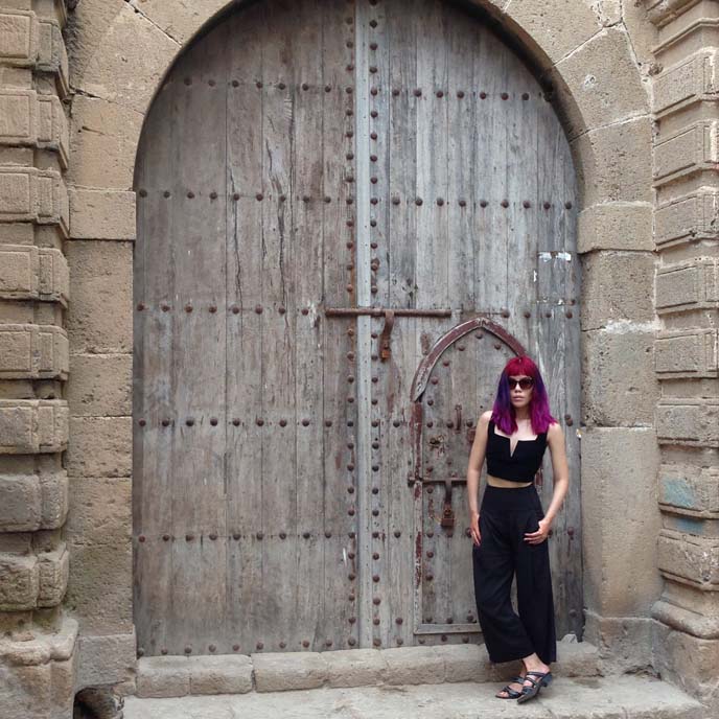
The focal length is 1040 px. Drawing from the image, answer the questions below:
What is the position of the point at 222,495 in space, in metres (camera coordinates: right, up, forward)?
(-0.63, -0.63, 4.78)

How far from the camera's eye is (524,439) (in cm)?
454

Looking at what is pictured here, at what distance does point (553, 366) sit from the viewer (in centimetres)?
506

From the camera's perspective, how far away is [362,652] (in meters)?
4.80

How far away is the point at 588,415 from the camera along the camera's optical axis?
494 cm

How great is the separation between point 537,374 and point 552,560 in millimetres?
1014

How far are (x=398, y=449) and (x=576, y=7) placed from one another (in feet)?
7.31

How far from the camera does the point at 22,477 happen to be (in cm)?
400

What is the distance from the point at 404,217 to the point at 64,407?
1831 millimetres

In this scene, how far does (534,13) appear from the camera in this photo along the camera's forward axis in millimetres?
4855

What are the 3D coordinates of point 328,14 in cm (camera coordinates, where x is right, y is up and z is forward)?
(-15, 165, 497)

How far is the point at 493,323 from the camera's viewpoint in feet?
16.4

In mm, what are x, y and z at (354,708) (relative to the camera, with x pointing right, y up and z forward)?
(-20, -1466, 4383)

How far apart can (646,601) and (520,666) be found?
0.66m

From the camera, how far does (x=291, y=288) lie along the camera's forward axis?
16.0ft

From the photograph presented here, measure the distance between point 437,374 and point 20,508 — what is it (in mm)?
1999

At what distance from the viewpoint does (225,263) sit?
4.82m

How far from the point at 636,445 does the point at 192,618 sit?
2.20m
